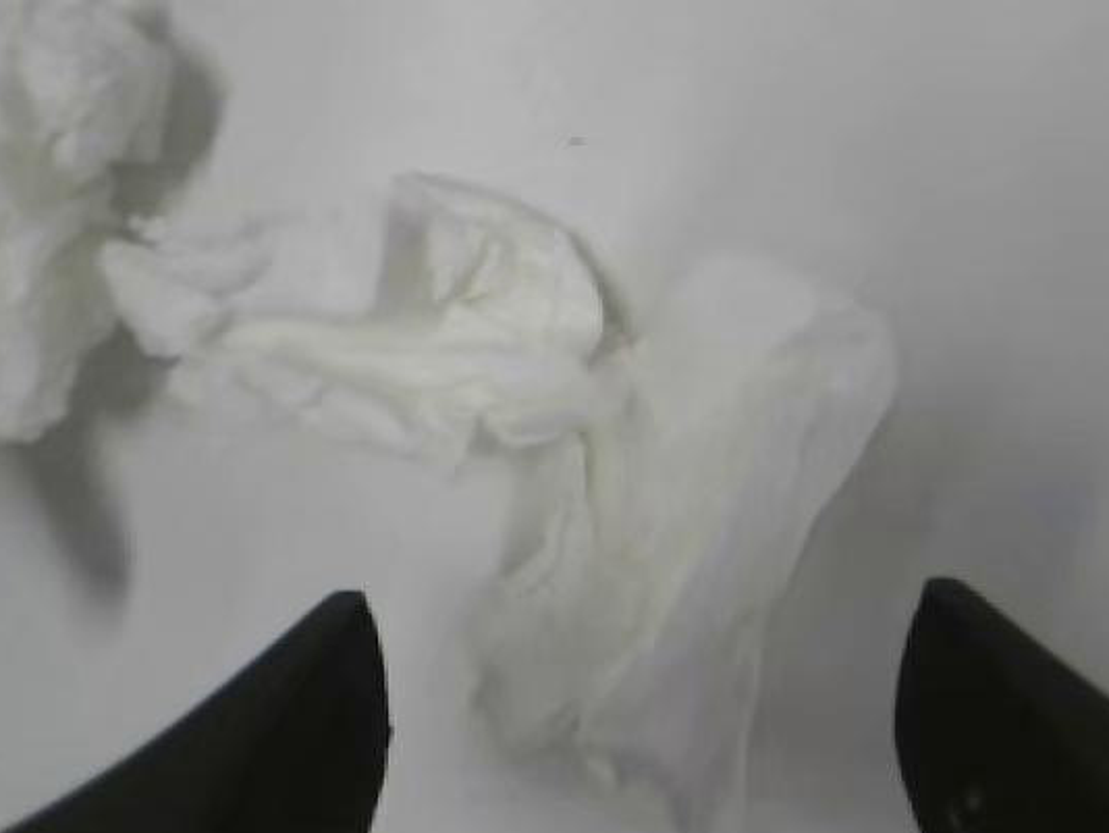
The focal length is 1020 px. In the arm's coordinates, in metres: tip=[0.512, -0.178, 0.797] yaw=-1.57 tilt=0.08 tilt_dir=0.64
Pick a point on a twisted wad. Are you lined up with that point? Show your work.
Twisted wad: at (634, 541)
Going straight down, the gripper lands at: (652, 600)
Gap right in the picture ≈ -0.002 m
Gap up in the picture ≈ 0.008 m
Picture right, in the arm's axes = (cos(yaw), sin(yaw)) = (cos(-1.57), sin(-1.57)) = (0.001, -1.000)
Picture up, in the arm's axes = (-sin(yaw), cos(yaw)) = (1.000, 0.001)
Move = gap right × picture right + gap up × picture up = -0.002 × (0.001, -1.000) + 0.008 × (1.000, 0.001) = (0.008, 0.002) m
Goal = tip + move = (0.512, -0.178) + (0.008, 0.002) = (0.520, -0.176) m
Length of the move = √(0.008² + 0.002²) = 0.008 m
Lined up (within 0.02 m)? 0.008 < 0.02, so yes
